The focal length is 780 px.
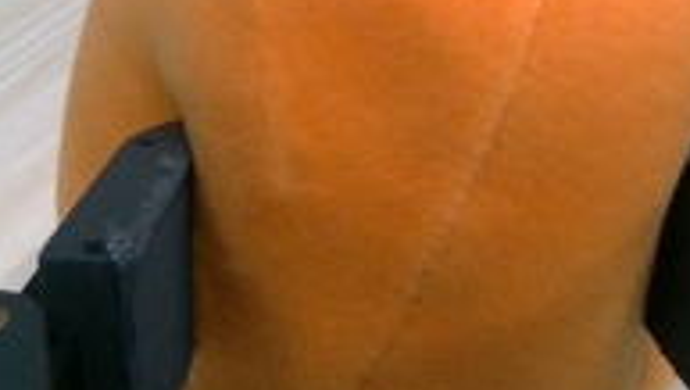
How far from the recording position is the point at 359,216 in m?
0.07

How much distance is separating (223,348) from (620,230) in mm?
44

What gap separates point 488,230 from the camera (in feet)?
0.24

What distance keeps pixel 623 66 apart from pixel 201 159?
4.4 centimetres

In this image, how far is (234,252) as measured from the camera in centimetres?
8.2

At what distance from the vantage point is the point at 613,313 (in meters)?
0.08

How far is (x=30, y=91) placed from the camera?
226mm

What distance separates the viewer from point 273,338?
82 millimetres

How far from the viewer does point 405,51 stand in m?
0.07

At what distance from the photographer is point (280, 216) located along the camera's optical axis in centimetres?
7.8

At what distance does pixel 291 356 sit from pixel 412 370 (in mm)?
13

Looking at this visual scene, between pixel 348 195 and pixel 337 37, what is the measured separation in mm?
15

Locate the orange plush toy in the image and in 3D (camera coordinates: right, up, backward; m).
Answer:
(434, 51), at (0.008, 0.013, -0.071)

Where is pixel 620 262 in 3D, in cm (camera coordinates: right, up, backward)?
(2.8, -0.7, -8.0)

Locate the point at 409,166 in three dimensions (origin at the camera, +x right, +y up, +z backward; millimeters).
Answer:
(6, 3, -74)
